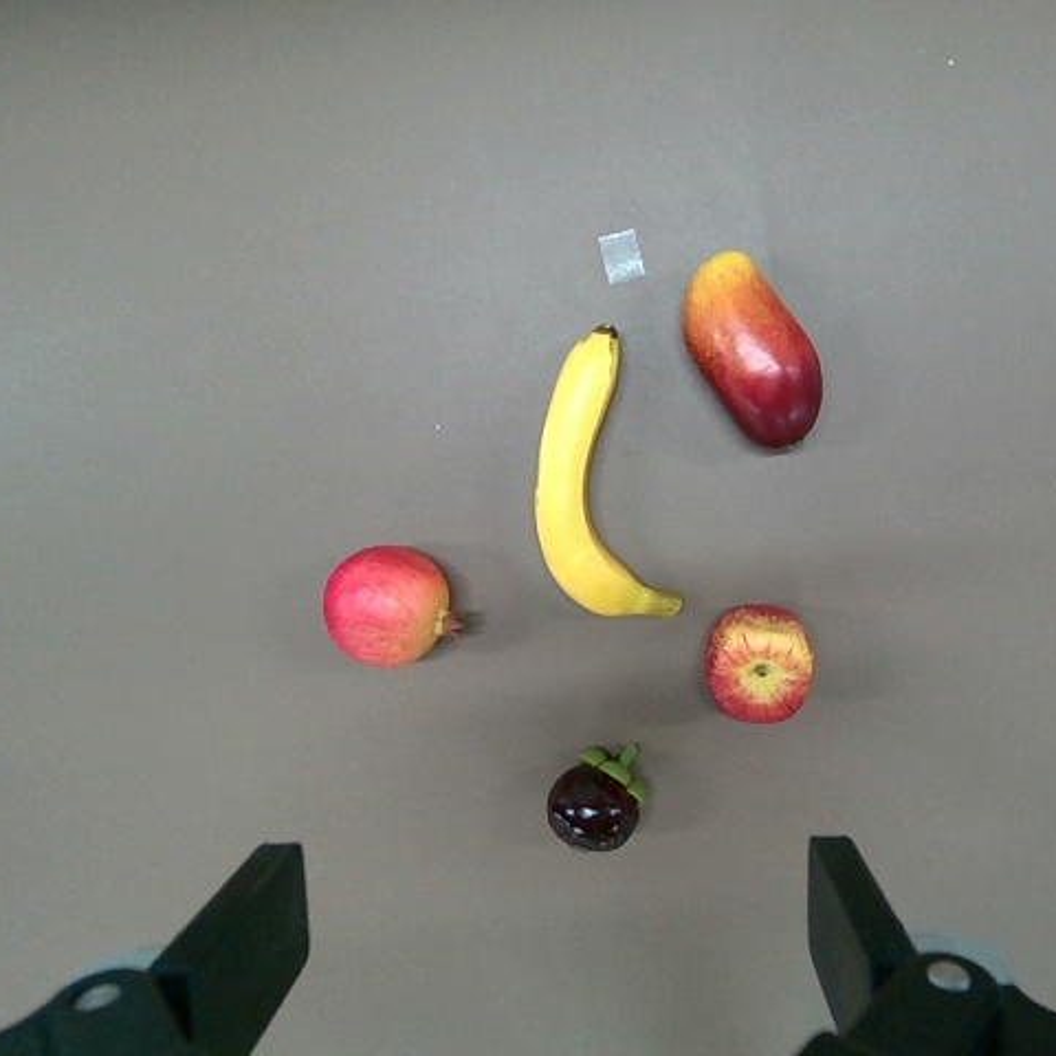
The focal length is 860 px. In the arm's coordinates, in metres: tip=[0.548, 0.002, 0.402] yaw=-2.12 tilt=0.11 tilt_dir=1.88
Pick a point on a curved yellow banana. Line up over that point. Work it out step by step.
Curved yellow banana: at (577, 471)
Going straight down, the gripper lands at: (643, 527)
Error right in the image ≈ -0.039 m
Error up in the image ≈ 0.041 m
Image right, in the arm's axes = (cos(yaw), sin(yaw)) = (cos(-2.12), sin(-2.12)) = (-0.522, -0.853)
Image up, in the arm's axes = (-sin(yaw), cos(yaw)) = (0.853, -0.522)
Move = error right * image right + error up * image up = -0.039 * (-0.522, -0.853) + 0.041 * (0.853, -0.522) = (0.055, 0.012) m
New position = tip + move = (0.548, 0.002) + (0.055, 0.012) = (0.603, 0.014) m
Length of the move = sqrt(0.055^2 + 0.012^2) = 0.056 m
Lined up before moving (within 0.02 m)? 0.056 >= 0.02, so no
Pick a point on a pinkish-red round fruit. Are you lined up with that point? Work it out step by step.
Pinkish-red round fruit: at (386, 606)
Going straight down, the gripper lands at: (643, 527)
Error right in the image ≈ -0.154 m
Error up in the image ≈ -0.037 m
Image right, in the arm's axes = (cos(yaw), sin(yaw)) = (cos(-2.12), sin(-2.12)) = (-0.522, -0.853)
Image up, in the arm's axes = (-sin(yaw), cos(yaw)) = (0.853, -0.522)
Move = error right * image right + error up * image up = -0.154 * (-0.522, -0.853) + (-0.037) * (0.853, -0.522) = (0.049, 0.151) m
New position = tip + move = (0.548, 0.002) + (0.049, 0.151) = (0.597, 0.153) m
Length of the move = sqrt(0.049^2 + 0.151^2) = 0.159 m
Lined up (within 0.02 m)? 0.159 >= 0.02, so no
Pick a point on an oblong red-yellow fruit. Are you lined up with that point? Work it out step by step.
Oblong red-yellow fruit: at (753, 350)
Going straight down, the gripper lands at: (643, 527)
Error right in the image ≈ 0.067 m
Error up in the image ≈ 0.111 m
Image right, in the arm's axes = (cos(yaw), sin(yaw)) = (cos(-2.12), sin(-2.12)) = (-0.522, -0.853)
Image up, in the arm's axes = (-sin(yaw), cos(yaw)) = (0.853, -0.522)
Move = error right * image right + error up * image up = 0.067 * (-0.522, -0.853) + 0.111 * (0.853, -0.522) = (0.060, -0.115) m
New position = tip + move = (0.548, 0.002) + (0.060, -0.115) = (0.608, -0.113) m
Length of the move = sqrt(0.060^2 + (-0.115)^2) = 0.130 m
Lined up (within 0.02 m)? 0.130 >= 0.02, so no
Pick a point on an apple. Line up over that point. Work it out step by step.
Apple: at (762, 663)
Going straight down, the gripper lands at: (643, 527)
Error right in the image ≈ 0.073 m
Error up in the image ≈ -0.074 m
Image right, in the arm's axes = (cos(yaw), sin(yaw)) = (cos(-2.12), sin(-2.12)) = (-0.522, -0.853)
Image up, in the arm's axes = (-sin(yaw), cos(yaw)) = (0.853, -0.522)
Move = error right * image right + error up * image up = 0.073 * (-0.522, -0.853) + (-0.074) * (0.853, -0.522) = (-0.101, -0.024) m
New position = tip + move = (0.548, 0.002) + (-0.101, -0.024) = (0.447, -0.022) m
Length of the move = sqrt((-0.101)^2 + (-0.024)^2) = 0.104 m
Lined up before moving (within 0.02 m)? 0.104 >= 0.02, so no
